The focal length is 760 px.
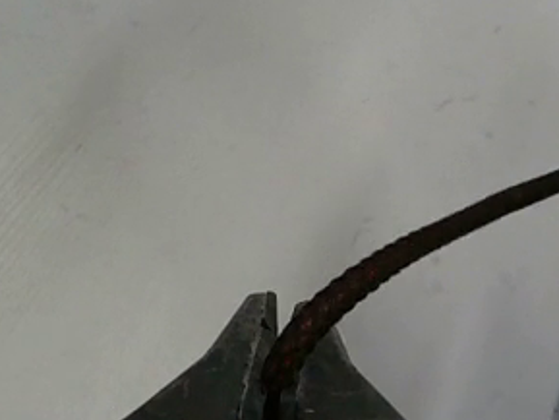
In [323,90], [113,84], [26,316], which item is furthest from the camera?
[323,90]

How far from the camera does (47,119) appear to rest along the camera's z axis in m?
0.362

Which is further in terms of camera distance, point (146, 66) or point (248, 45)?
point (248, 45)

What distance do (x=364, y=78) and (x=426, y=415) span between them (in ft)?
0.653

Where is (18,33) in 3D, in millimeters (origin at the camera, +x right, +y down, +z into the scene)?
(-124, -84, 370)

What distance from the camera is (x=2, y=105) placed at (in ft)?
1.164

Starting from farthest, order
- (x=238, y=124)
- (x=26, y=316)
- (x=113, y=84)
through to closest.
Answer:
(x=238, y=124), (x=113, y=84), (x=26, y=316)

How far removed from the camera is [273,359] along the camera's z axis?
0.107 m

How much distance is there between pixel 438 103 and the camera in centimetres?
47.8

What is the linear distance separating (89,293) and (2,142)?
0.079 metres

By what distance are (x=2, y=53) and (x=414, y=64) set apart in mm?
245

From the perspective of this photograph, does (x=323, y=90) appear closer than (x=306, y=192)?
No

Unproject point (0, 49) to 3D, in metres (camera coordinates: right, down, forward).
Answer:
(-0.130, -0.075, 0.363)

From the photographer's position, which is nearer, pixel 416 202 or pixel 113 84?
pixel 113 84

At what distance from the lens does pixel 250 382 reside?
0.098m

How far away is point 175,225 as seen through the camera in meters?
0.373

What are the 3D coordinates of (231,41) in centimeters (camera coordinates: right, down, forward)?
(-2.6, -9.2, 42.2)

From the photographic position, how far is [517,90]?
0.515 meters

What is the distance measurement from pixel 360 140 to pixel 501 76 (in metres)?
0.136

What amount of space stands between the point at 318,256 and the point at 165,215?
0.084 m

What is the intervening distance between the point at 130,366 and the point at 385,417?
10.64 inches

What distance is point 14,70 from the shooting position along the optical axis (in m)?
0.363

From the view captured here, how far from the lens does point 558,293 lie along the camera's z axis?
471mm
